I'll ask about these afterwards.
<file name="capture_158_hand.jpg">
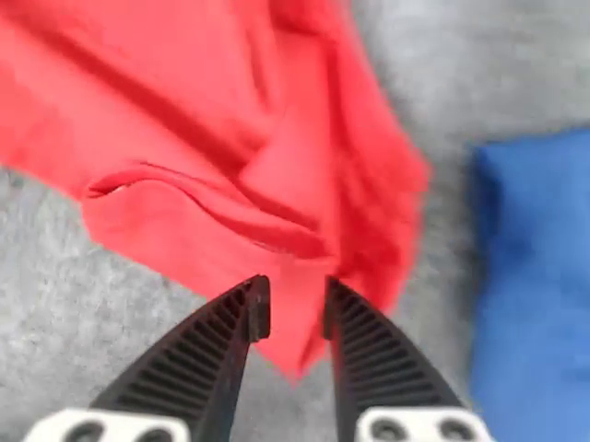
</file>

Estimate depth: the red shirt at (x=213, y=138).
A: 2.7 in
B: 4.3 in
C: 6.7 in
C
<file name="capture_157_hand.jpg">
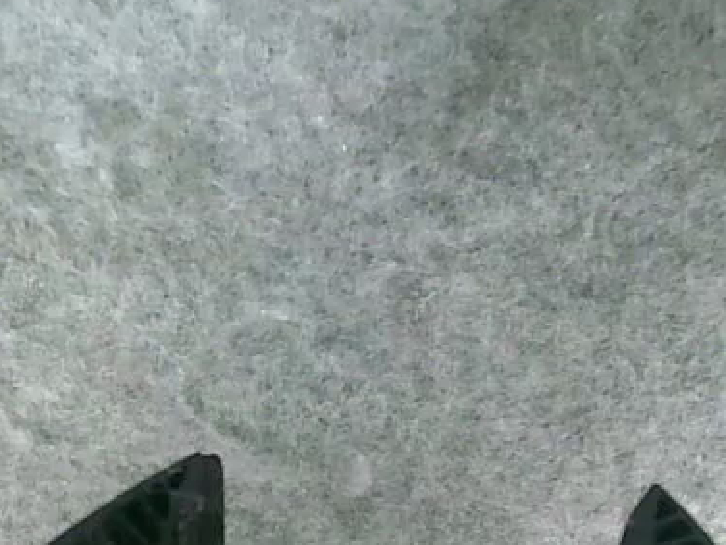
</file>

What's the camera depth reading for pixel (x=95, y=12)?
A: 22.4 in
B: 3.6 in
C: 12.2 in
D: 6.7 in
D
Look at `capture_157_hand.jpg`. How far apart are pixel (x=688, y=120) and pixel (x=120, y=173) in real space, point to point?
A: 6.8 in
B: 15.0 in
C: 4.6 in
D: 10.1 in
C
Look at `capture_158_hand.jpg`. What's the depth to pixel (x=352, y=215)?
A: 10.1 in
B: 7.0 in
B
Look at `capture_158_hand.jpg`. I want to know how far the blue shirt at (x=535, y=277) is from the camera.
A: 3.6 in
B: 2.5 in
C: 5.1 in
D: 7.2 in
D
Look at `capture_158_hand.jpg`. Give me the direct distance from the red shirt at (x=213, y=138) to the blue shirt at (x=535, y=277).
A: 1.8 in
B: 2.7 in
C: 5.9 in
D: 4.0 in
C
